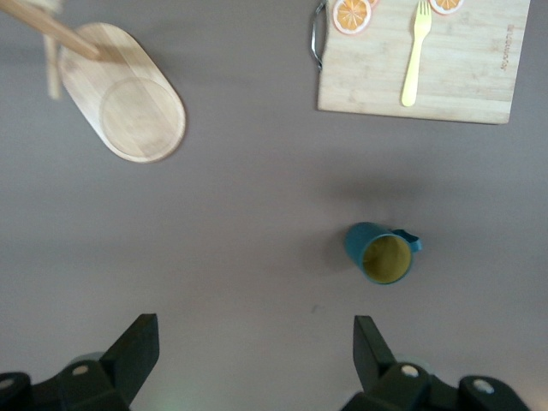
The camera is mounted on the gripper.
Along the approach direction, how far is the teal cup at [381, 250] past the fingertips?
I'd say 16.0 in.
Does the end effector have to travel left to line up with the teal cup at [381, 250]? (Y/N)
N
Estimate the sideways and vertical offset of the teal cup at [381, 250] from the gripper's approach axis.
Move the gripper 7.5 in right and 1.8 in down.
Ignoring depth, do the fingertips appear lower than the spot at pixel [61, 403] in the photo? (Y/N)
N.
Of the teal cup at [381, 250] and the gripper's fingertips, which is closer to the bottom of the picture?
The gripper's fingertips are nearer the bottom of the picture than the teal cup at [381, 250].
